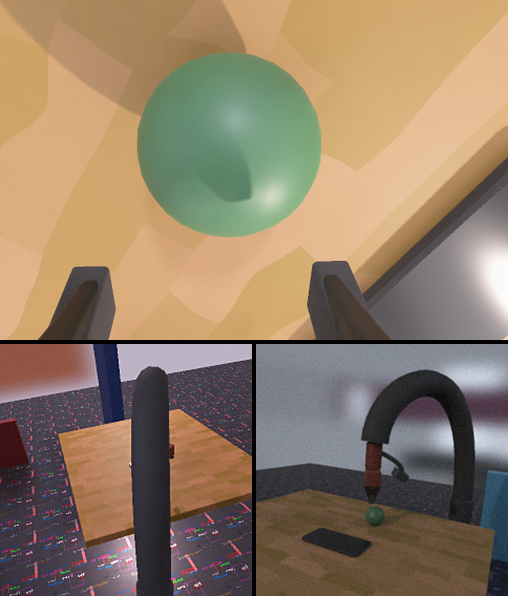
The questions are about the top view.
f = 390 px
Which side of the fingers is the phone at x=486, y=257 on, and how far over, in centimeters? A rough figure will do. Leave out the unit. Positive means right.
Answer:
+12
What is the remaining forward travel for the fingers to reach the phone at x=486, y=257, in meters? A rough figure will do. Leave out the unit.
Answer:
0.06
